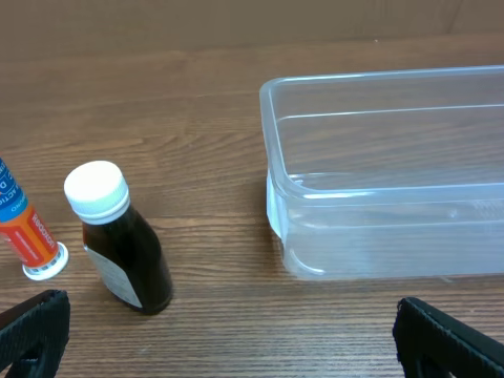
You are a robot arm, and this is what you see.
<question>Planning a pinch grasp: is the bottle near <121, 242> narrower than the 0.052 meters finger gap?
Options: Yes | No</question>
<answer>Yes</answer>
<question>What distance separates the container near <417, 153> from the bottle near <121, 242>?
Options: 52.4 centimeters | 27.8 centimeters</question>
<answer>27.8 centimeters</answer>
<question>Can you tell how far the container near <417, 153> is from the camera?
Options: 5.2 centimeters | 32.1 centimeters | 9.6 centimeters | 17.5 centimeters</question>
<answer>32.1 centimeters</answer>
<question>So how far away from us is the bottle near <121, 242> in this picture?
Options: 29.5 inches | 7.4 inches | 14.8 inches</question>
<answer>7.4 inches</answer>
